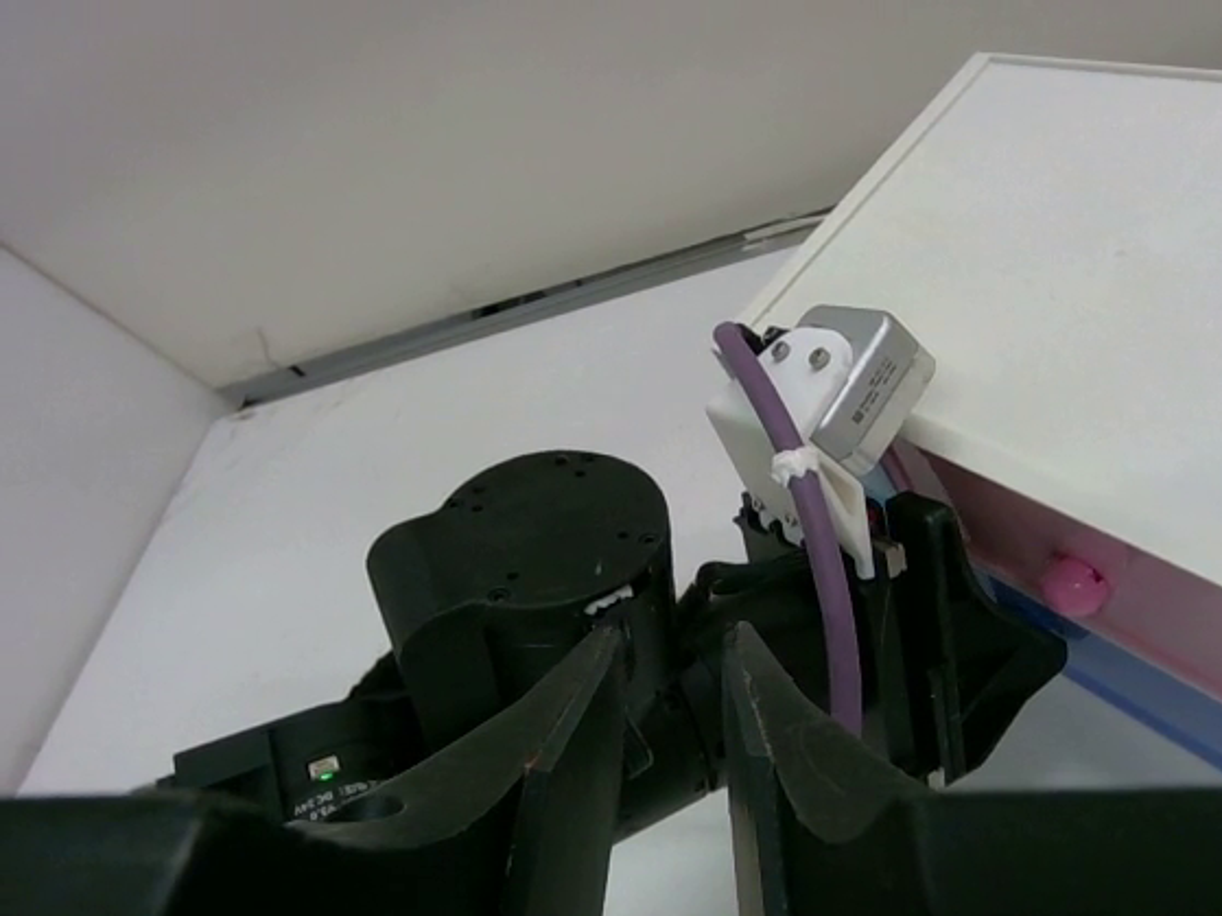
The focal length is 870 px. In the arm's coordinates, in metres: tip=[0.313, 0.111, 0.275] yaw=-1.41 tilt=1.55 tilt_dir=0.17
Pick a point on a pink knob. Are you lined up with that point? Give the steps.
Pink knob: at (1076, 589)
Going straight down, the gripper lands at: (858, 817)
Gap right in the image ≈ 0.065 m
Gap up in the image ≈ 0.063 m
Image right, in the arm's axes = (cos(yaw), sin(yaw)) = (cos(-1.41), sin(-1.41)) = (0.160, -0.987)
Image up, in the arm's axes = (-sin(yaw), cos(yaw)) = (0.987, 0.160)
Move = gap right × image right + gap up × image up = 0.065 × (0.160, -0.987) + 0.063 × (0.987, 0.160) = (0.073, -0.054) m
New position = tip + move = (0.313, 0.111) + (0.073, -0.054) = (0.386, 0.057) m
Distance to move = √(0.073² + (-0.054)²) = 0.091 m
Lined up (within 0.02 m)? 0.091 ≥ 0.02, so no
